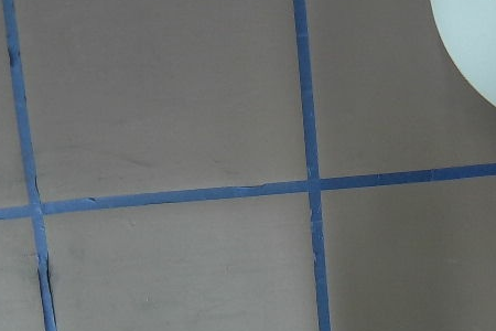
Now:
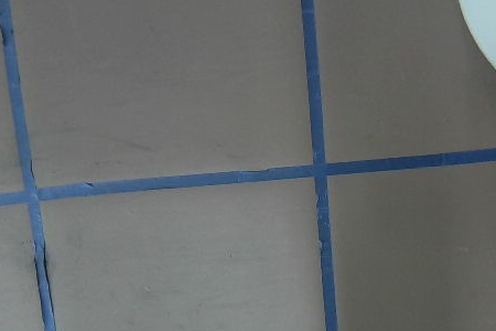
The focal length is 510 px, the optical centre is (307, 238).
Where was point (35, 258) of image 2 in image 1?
[39, 270]
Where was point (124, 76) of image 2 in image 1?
[125, 96]
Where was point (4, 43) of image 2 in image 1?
[11, 64]
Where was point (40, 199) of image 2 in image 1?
[44, 213]
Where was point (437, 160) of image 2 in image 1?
[425, 176]
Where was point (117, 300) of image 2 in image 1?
[117, 311]
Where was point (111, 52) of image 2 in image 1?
[114, 73]
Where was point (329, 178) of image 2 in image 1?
[322, 193]
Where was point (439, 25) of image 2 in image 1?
[426, 48]
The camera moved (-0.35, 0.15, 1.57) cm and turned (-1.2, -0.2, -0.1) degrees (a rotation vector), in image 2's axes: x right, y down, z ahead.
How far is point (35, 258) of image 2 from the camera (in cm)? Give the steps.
In image 1: (39, 270)
Lens distortion: small
Corrected for the turn = (39, 270) rotated by (1.2, 0.2, 0.1) degrees = (42, 259)
Parallax in x = 42 − 35 = 7 px, too small to triangulate
Estimated depth ≈ 42.9 cm
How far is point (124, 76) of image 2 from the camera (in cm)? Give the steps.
In image 1: (125, 96)
Lens distortion: small
Corrected for the turn = (125, 96) rotated by (1.2, 0.2, 0.1) degrees = (126, 84)
Parallax in y = 84 − 76 = 8 px, too small to triangulate
Estimated depth ≈ 40.5 cm
